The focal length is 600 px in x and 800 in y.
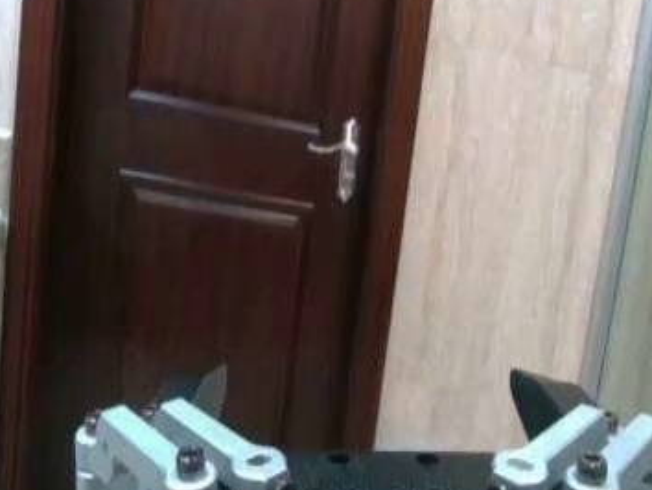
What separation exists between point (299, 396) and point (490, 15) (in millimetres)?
800

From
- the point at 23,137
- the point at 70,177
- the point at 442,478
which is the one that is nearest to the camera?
the point at 442,478

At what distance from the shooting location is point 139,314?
4.566 feet

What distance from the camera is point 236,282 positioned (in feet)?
4.61

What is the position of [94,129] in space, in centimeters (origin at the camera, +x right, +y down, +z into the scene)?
(-50.5, -19.1, 131.7)

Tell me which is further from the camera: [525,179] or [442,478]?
[525,179]

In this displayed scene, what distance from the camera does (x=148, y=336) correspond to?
1.40 metres

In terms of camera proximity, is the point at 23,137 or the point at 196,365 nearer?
the point at 23,137

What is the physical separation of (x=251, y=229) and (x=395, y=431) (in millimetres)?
478

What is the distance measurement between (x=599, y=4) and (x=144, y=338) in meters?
1.18

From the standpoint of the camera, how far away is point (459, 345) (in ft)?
4.58

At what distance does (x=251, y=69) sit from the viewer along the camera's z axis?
1.34 meters

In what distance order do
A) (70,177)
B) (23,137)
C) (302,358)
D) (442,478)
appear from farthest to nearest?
(302,358), (70,177), (23,137), (442,478)

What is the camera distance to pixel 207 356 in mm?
1424

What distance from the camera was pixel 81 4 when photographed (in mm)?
1273

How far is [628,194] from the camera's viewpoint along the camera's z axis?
1350 millimetres

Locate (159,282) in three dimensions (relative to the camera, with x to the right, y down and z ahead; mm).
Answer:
(-377, 63, 1386)

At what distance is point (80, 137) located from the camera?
4.319 ft

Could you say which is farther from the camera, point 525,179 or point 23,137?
point 525,179

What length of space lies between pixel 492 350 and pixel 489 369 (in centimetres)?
3.4

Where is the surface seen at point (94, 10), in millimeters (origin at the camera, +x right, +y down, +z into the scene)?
(-496, -381, 1278)

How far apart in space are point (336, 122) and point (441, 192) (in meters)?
0.27

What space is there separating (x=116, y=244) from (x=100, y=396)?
0.894 feet
